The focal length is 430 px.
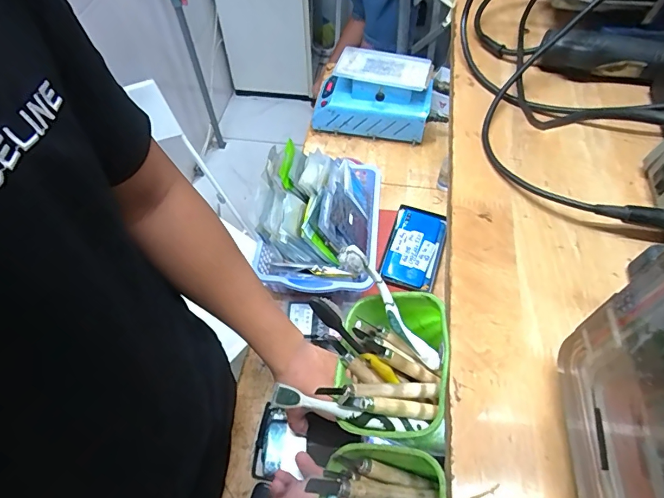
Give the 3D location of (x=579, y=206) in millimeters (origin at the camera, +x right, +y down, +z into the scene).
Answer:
(184, -32, 321)

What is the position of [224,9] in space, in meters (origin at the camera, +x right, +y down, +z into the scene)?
(-0.432, -0.960, 1.728)

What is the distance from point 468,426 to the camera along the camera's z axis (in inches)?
9.99

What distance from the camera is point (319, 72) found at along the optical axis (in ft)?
7.434

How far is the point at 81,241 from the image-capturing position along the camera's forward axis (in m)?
0.255

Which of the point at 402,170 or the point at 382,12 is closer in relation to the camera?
the point at 402,170

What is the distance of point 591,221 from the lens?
33.1cm

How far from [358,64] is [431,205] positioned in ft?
1.093

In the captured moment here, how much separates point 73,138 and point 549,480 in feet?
1.096

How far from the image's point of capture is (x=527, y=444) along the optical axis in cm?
24.8

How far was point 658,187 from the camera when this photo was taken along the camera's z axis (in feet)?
1.076

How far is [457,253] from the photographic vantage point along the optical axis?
1.058ft

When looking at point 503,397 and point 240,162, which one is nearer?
point 503,397

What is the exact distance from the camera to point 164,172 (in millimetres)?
407

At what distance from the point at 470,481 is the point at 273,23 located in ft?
6.131

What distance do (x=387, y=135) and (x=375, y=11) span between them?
0.874 meters

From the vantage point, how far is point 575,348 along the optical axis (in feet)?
0.784

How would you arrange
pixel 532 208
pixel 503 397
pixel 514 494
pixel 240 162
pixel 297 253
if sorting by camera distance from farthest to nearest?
pixel 240 162
pixel 297 253
pixel 532 208
pixel 503 397
pixel 514 494

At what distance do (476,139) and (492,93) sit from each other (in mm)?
68

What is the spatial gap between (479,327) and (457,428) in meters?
0.068

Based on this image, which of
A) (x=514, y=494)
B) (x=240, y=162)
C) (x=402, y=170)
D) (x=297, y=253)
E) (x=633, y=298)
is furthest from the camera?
(x=240, y=162)

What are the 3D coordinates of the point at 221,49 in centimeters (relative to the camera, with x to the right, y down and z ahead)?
(-47.4, -85.7, 185.2)

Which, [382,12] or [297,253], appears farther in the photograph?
[382,12]
